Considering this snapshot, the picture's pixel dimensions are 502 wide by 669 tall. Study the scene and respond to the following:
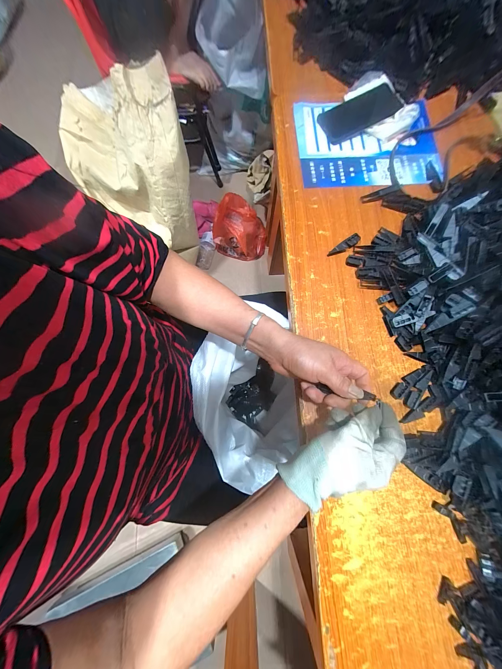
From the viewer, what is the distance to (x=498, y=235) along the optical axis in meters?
0.342

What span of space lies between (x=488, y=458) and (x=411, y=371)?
5.34 inches

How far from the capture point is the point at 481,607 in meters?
0.292

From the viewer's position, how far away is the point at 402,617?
30.1 centimetres

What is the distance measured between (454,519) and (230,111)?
1239mm

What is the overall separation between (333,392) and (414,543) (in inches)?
9.58

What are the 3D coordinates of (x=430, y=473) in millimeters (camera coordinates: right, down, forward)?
(257, 198, 332)

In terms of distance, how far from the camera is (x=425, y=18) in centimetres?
48.7

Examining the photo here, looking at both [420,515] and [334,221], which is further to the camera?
[334,221]

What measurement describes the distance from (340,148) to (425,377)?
1.532ft

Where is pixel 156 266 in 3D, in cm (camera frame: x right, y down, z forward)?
(-12.5, -9.1, 30.8)

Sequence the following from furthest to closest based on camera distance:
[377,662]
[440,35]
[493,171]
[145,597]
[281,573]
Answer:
[281,573] > [440,35] > [493,171] > [377,662] > [145,597]

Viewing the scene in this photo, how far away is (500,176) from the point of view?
1.387ft

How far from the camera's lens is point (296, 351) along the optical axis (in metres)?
0.283

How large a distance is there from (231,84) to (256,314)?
2.892 feet

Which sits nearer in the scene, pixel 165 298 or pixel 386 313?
pixel 165 298

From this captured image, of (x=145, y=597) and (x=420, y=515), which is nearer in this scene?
(x=145, y=597)

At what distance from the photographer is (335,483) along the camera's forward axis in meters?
0.234

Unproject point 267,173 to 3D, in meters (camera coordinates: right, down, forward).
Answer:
(0.063, -0.620, 0.894)

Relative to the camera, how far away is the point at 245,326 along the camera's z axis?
0.995 ft

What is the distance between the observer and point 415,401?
35.8 cm

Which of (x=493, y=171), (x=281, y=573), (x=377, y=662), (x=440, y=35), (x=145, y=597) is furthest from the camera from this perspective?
(x=281, y=573)

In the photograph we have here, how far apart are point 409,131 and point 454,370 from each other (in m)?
0.505
